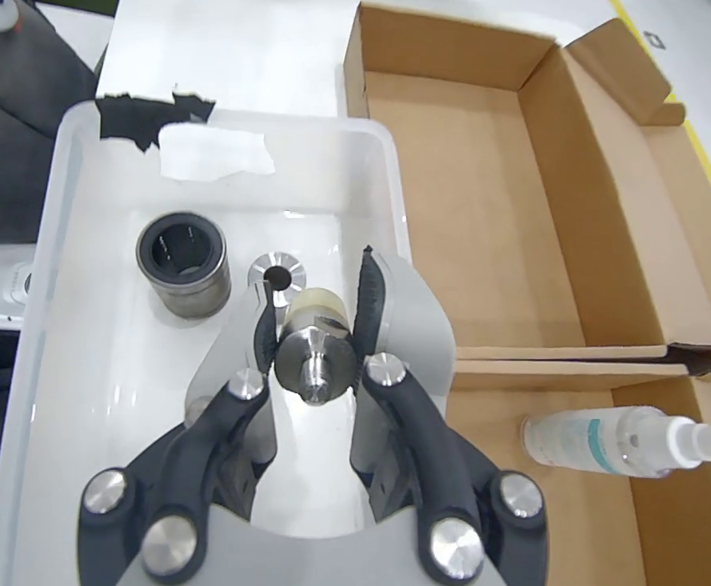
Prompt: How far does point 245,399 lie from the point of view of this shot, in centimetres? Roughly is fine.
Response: 8 centimetres

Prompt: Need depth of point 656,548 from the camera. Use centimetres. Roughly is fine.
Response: 29 centimetres

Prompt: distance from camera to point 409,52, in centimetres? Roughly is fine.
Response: 38 centimetres

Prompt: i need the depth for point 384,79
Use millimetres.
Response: 397 millimetres

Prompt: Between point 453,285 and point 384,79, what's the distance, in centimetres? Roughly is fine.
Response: 23 centimetres

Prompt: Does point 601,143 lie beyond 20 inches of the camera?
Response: No

